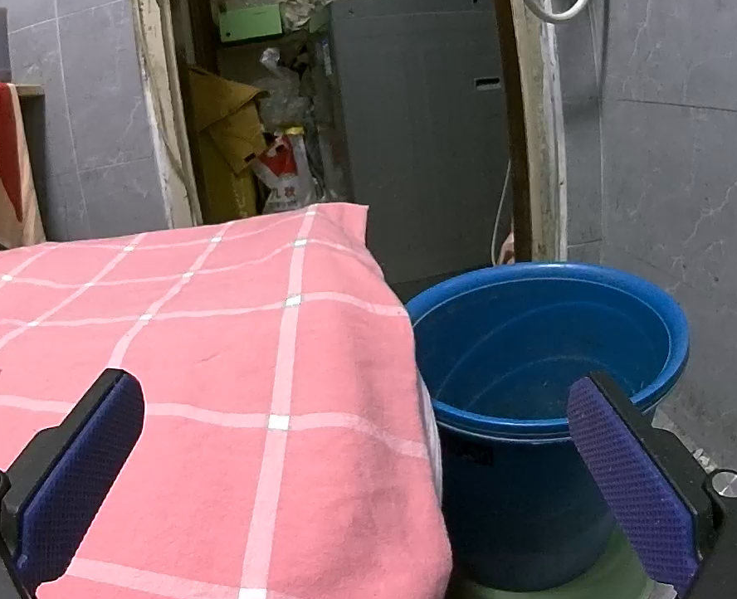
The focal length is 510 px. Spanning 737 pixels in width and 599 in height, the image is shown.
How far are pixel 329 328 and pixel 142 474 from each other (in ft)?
0.457

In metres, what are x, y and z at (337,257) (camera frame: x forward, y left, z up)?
(0.382, 0.023, 0.031)

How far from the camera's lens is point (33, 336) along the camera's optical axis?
0.307m

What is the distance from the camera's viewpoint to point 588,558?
431 millimetres

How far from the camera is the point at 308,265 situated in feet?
1.204

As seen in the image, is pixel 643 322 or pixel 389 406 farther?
pixel 643 322

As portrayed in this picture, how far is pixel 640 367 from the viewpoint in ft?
1.445

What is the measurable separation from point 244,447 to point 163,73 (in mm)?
776

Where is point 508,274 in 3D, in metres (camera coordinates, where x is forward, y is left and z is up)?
(0.534, -0.150, 0.025)

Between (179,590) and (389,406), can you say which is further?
(389,406)

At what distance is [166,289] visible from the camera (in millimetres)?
395

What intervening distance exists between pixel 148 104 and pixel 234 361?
2.294 feet

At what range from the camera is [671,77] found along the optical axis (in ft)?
2.142

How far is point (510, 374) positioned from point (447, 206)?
81.9cm

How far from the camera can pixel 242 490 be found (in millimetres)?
203

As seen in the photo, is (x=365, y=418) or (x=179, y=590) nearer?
(x=179, y=590)

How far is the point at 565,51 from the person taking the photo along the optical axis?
2.765 feet

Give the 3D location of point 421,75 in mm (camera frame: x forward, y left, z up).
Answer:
(1179, -136, 554)

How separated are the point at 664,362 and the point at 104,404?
1.344 feet

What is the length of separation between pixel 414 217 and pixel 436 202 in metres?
0.069

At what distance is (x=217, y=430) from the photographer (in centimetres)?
23.5

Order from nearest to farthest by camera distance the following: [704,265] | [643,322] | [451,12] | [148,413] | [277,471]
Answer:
1. [277,471]
2. [148,413]
3. [643,322]
4. [704,265]
5. [451,12]

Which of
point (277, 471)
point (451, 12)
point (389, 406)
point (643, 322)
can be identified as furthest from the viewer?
point (451, 12)
